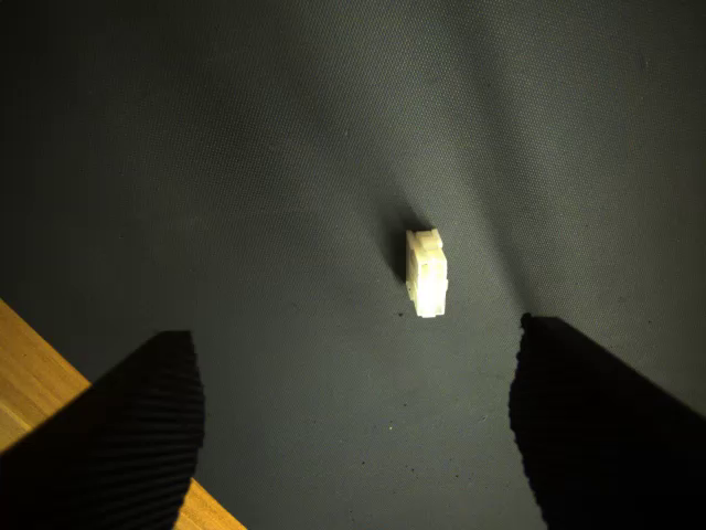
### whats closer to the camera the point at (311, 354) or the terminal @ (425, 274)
Closer: the terminal @ (425, 274)

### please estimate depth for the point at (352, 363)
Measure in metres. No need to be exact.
0.25 m.

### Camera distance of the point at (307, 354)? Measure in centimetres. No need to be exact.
25 cm.

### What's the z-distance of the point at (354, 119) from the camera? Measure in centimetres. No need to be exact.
21 cm.

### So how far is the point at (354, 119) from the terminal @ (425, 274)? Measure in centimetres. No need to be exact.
The distance is about 5 cm.

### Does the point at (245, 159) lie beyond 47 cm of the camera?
no

